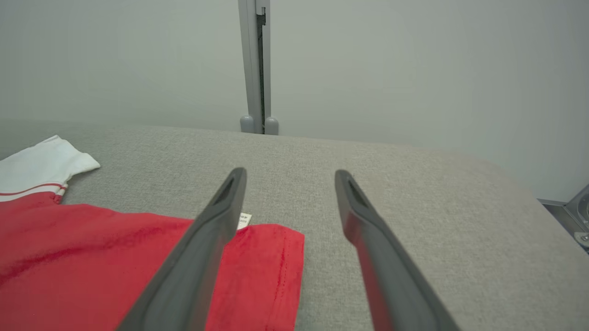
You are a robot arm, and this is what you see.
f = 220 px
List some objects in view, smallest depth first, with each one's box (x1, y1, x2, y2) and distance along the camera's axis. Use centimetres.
- grey metal device: [118, 168, 246, 331]; 5.4 cm
- grey metal device: [335, 170, 459, 331]; 5.7 cm
- red and white shirt: [0, 136, 304, 330]; 15.5 cm
- grey metal device: [237, 0, 278, 135]; 48.4 cm

